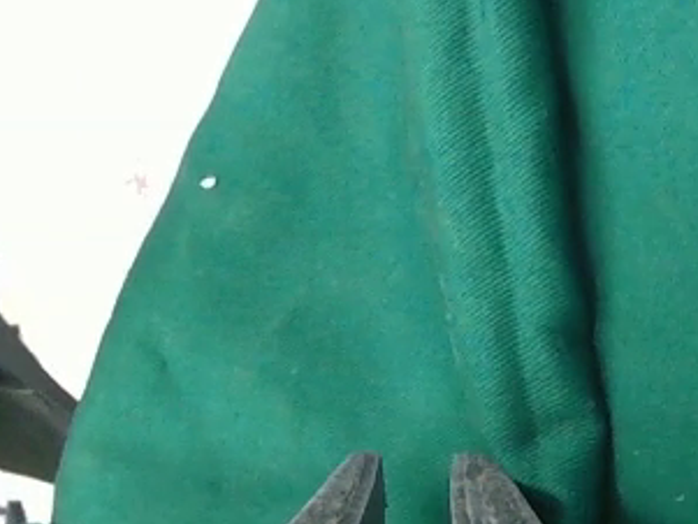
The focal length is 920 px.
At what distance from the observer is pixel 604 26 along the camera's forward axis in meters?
0.123

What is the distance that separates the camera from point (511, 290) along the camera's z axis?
13.0 cm

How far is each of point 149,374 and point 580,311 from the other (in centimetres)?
10.0

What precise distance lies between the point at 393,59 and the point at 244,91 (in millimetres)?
36

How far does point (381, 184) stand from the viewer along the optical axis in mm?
161

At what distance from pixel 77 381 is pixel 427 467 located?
0.354 meters

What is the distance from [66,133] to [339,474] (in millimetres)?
383

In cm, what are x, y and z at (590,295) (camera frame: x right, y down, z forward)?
(3.4, 0.5, 12.7)

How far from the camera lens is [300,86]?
17.2 centimetres

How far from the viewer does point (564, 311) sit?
125 millimetres

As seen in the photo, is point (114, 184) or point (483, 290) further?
point (114, 184)

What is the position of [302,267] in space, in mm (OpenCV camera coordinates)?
(-8, 1, 172)

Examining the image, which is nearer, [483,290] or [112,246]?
[483,290]

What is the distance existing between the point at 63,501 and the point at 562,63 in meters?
0.141

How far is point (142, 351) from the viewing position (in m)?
0.194

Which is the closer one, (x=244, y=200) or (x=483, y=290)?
(x=483, y=290)

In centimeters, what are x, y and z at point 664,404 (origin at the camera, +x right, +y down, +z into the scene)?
(4.2, 1.9, 11.5)

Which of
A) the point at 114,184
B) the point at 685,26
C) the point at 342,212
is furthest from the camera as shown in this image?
the point at 114,184

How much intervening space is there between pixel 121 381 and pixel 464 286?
92 millimetres

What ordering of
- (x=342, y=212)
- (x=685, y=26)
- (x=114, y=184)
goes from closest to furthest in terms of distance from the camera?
1. (x=685, y=26)
2. (x=342, y=212)
3. (x=114, y=184)

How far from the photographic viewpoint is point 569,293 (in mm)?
125

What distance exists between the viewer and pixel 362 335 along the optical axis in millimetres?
163

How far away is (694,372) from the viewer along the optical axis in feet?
0.366
